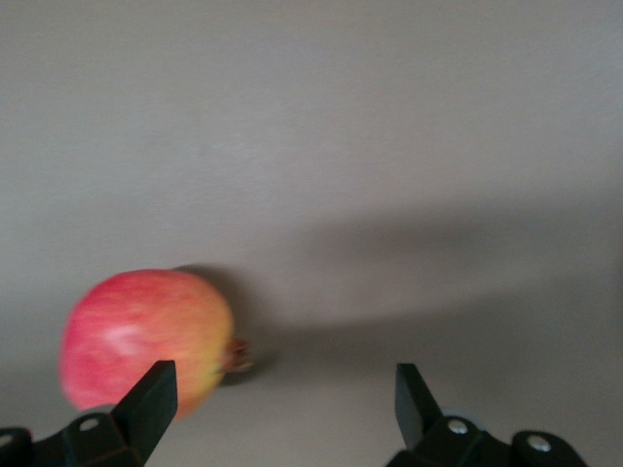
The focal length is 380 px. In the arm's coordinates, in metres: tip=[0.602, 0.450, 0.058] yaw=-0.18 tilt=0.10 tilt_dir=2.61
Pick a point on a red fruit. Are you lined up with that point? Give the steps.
Red fruit: at (143, 316)
Spot straight below the gripper: (305, 327)
Gap right in the picture ~ -0.061 m
Gap up in the picture ~ 0.027 m
Picture right, in the arm's axes = (cos(yaw), sin(yaw)) = (cos(-0.18), sin(-0.18)) = (0.984, -0.179)
Picture up, in the arm's axes = (-sin(yaw), cos(yaw)) = (0.179, 0.984)
Move = gap right * picture right + gap up * picture up = -0.061 * (0.984, -0.179) + 0.027 * (0.179, 0.984) = (-0.055, 0.037) m
Goal = tip + move = (0.602, 0.450) + (-0.055, 0.037) = (0.547, 0.487) m
Distance to move = sqrt((-0.055)**2 + 0.037**2) = 0.066 m
Lined up (within 0.02 m)? 0.066 >= 0.02, so no
